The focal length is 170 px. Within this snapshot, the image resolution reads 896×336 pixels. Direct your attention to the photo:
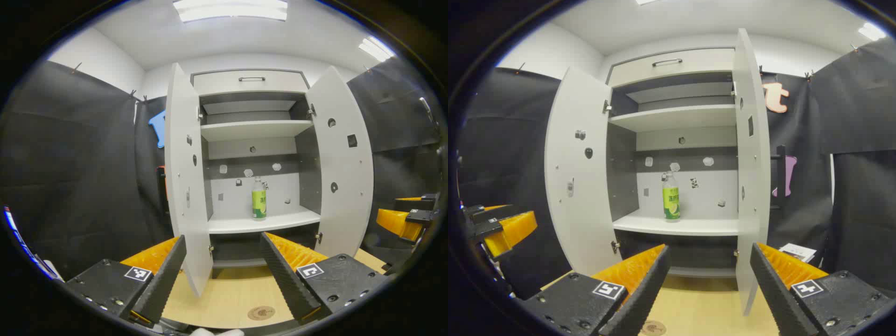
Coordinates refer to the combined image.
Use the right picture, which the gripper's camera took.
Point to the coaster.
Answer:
(653, 328)

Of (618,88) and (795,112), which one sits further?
(795,112)

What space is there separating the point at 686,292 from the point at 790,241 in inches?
33.36

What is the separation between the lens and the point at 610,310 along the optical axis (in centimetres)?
4.6

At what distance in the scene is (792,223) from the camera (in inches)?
35.57

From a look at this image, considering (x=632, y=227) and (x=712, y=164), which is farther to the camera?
(x=712, y=164)

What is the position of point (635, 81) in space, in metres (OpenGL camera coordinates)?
(-0.150, 0.369, -0.574)

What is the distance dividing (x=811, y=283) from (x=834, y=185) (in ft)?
3.938

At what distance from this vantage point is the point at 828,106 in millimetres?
675

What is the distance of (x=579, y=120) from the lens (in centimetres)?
46.5

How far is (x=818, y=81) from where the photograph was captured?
0.691 meters

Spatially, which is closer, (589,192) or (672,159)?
(589,192)

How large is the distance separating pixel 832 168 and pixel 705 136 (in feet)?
2.983

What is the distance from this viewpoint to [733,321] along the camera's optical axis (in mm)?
333

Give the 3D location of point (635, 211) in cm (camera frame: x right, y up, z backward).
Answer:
(-18.6, -23.8, -84.4)

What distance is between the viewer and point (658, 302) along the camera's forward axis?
487 mm

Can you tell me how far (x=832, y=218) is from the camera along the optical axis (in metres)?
0.729

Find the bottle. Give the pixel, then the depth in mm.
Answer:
[671, 197], 650 mm

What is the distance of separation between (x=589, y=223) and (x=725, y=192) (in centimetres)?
59.2
